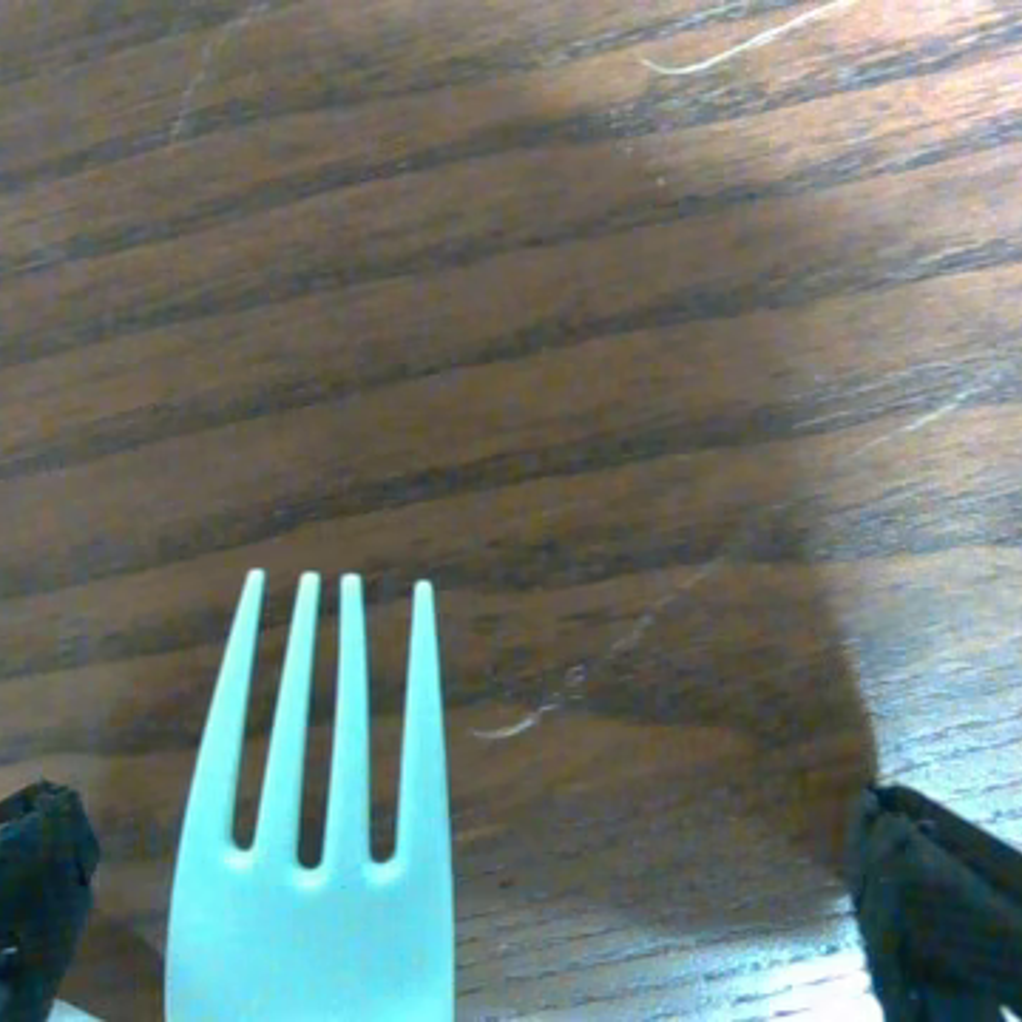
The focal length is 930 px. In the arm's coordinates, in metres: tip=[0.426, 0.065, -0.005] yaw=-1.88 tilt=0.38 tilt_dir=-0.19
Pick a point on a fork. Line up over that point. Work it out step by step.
Fork: at (302, 941)
Going straight down, the gripper lands at: (452, 826)
Error right in the picture ≈ -0.015 m
Error up in the picture ≈ -0.010 m
Picture right, in the arm's axes = (cos(yaw), sin(yaw)) = (cos(-1.88), sin(-1.88)) = (-0.304, -0.953)
Picture up, in the arm's axes = (-sin(yaw), cos(yaw)) = (0.953, -0.304)
Move = error right · picture right + error up · picture up = -0.015 · (-0.304, -0.953) + (-0.010) · (0.953, -0.304) = (-0.005, 0.017) m
Target = tip + move = (0.426, 0.065) + (-0.005, 0.017) = (0.421, 0.082) m
Distance to move = √((-0.005)² + 0.017²) = 0.018 m
Lined up before the move (within 0.02 m)? 0.018 < 0.02, so yes
